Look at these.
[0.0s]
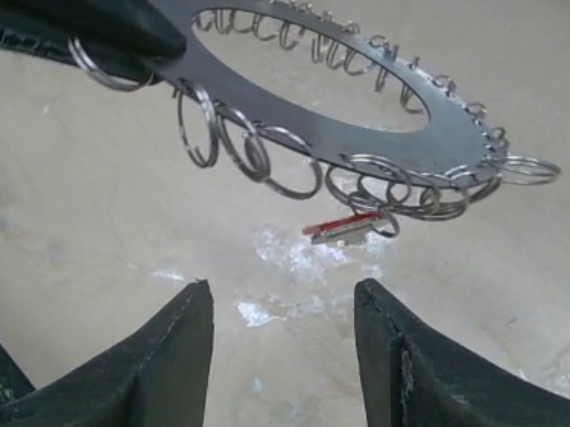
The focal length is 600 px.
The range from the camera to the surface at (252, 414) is 383 millimeters.
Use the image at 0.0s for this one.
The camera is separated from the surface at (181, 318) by 112 millimeters.
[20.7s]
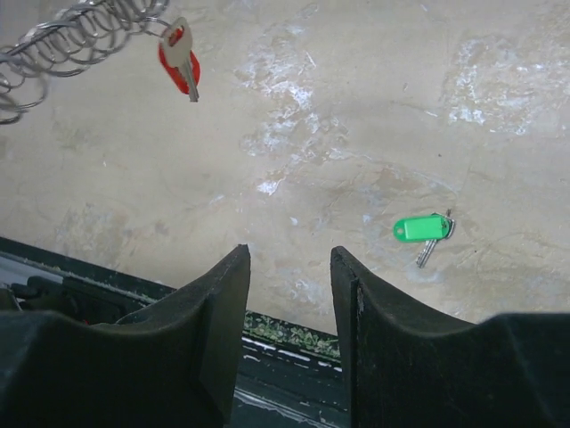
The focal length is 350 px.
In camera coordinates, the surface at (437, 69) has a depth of 318 millimeters.
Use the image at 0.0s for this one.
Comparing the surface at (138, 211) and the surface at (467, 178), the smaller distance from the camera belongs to the surface at (467, 178).
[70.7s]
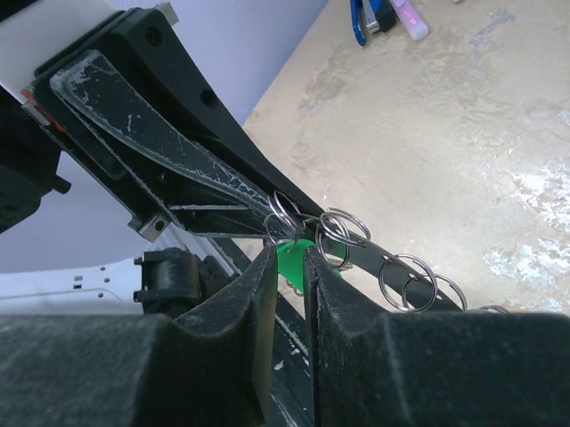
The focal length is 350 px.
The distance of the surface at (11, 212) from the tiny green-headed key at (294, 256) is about 206 millimeters.
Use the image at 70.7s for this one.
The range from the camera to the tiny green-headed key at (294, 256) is 159 millimeters.
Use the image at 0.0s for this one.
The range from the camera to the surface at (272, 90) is 485 millimeters.
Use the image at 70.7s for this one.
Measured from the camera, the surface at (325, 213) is 162 millimeters away.
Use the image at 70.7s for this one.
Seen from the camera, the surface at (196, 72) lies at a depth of 155 millimeters.
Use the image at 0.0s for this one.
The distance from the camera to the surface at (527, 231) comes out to 409 millimeters.
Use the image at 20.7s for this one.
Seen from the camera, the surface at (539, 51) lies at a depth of 287 millimeters.
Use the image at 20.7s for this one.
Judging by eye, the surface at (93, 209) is 497 millimeters from the camera.
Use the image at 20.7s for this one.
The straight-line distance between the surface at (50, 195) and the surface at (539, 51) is 635 millimeters.
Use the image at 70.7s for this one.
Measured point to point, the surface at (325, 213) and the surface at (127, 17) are 118 millimeters apart.
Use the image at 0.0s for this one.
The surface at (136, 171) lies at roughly 469 millimeters from the camera.
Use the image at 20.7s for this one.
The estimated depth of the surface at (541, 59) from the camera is 286 millimeters.
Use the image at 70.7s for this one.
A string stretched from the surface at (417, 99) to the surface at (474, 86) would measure 70 millimeters.
